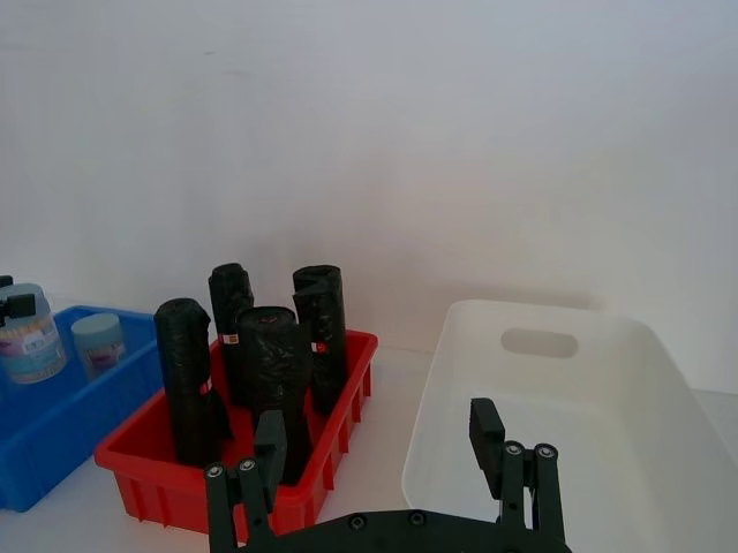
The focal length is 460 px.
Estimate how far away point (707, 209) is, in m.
0.456
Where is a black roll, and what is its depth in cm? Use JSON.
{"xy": [318, 287], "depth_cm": 42.6}
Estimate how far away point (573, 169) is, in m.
0.479
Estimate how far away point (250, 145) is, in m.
0.575
